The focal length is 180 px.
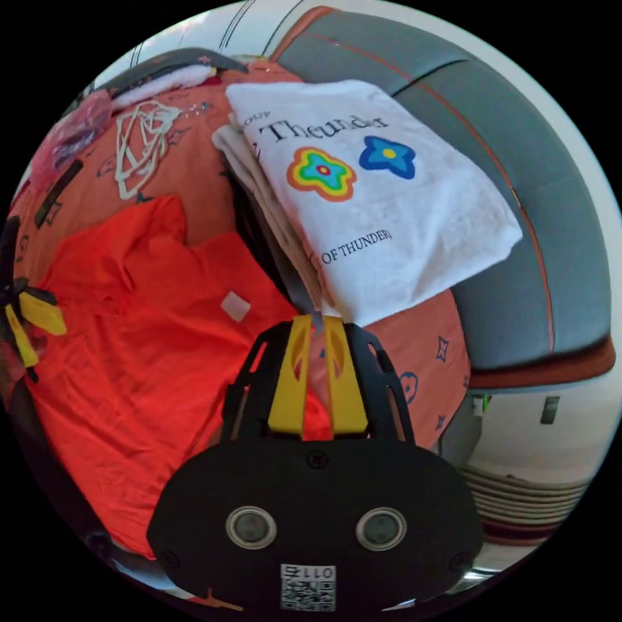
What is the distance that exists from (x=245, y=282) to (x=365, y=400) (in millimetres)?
201

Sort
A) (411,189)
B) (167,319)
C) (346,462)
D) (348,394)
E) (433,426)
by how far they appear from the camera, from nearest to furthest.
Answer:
(346,462)
(348,394)
(411,189)
(167,319)
(433,426)

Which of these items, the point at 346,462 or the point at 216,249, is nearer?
the point at 346,462

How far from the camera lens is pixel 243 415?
6.1 centimetres

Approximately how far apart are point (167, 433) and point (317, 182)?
307 mm

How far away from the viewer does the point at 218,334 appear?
0.195 metres

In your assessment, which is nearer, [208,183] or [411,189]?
[411,189]

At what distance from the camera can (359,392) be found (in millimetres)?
72

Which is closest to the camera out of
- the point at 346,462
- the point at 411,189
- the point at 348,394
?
the point at 346,462

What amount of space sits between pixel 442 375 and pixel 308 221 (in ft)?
1.586

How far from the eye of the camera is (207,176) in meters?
0.220

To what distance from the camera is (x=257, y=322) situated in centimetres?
20.9

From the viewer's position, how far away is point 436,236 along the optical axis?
12.9cm

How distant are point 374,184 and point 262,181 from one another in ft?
0.378

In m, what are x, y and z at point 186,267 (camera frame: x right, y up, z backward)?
(-0.152, 0.062, -0.192)

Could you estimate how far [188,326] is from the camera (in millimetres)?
187

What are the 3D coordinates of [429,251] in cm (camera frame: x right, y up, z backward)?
(10.5, 5.7, -13.2)

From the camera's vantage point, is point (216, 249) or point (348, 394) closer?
point (348, 394)

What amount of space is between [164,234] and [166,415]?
0.226m

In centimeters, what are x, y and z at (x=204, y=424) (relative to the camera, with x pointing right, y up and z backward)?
(-12.2, -12.5, -17.2)

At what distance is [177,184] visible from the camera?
199mm

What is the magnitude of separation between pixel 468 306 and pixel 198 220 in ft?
2.250

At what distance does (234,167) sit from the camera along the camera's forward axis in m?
0.180
